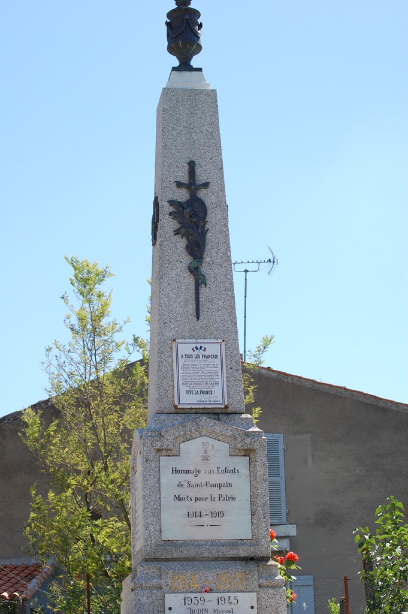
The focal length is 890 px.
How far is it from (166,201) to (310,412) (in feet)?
24.5

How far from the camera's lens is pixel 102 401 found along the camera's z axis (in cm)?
1059

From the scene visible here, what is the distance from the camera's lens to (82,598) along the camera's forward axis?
30.7ft

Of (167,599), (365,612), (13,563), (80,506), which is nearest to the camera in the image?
(167,599)

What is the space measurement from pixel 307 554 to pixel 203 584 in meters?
7.45

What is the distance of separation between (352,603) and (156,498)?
7.55 metres

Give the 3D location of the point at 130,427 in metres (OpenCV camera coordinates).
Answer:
(-0.86, 1.40, 10.34)

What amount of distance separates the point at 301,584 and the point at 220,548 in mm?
7075

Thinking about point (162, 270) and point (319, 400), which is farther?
point (319, 400)

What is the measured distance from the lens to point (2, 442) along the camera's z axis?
13586 millimetres

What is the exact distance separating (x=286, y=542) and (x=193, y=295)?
734 centimetres

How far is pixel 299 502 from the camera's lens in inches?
537

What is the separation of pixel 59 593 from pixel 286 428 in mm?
5164

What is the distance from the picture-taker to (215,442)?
6.67 m

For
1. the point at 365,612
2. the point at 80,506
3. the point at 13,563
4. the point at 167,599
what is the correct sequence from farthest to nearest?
the point at 13,563 → the point at 80,506 → the point at 365,612 → the point at 167,599

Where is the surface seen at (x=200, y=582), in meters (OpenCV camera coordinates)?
(-0.03, 1.96, 6.32)

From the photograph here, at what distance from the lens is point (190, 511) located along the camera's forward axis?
6.49m

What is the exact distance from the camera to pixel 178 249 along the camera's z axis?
724 centimetres

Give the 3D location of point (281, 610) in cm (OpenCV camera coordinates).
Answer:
(55, 217, 637)

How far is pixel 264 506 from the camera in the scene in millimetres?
6617

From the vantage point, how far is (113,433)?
1052 centimetres

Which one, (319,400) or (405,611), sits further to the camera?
(319,400)

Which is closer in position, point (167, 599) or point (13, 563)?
point (167, 599)
